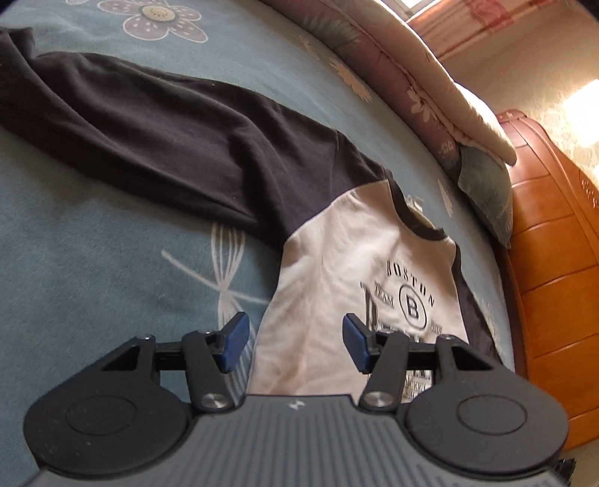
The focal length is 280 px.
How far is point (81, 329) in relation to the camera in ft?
0.348

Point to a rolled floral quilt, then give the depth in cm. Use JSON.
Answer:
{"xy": [411, 75], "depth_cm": 67.0}

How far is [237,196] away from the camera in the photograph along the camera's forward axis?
0.193 meters

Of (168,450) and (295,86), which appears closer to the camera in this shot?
(168,450)

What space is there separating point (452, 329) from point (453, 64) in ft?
7.788

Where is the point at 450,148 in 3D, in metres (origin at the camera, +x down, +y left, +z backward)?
(-0.358, -0.527, -0.799)

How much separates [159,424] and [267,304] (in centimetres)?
14.1

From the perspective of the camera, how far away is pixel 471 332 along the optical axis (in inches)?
16.61

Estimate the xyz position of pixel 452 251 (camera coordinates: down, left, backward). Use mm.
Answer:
(-1, -255, -406)

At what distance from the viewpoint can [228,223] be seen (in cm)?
19.0

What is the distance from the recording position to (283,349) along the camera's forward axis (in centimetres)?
17.2

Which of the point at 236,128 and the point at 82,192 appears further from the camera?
the point at 236,128

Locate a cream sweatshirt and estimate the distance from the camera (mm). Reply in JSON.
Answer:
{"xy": [337, 270], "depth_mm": 246}

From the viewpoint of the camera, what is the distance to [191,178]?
17.2 cm

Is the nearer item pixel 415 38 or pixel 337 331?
pixel 337 331

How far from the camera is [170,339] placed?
0.136 meters

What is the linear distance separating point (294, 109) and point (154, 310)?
29.4 cm

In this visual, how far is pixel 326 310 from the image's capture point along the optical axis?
0.711 feet

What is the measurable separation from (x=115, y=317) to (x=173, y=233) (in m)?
0.064

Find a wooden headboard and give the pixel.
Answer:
[554, 281]

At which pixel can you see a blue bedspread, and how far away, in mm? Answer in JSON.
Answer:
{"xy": [85, 270], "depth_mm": 118}
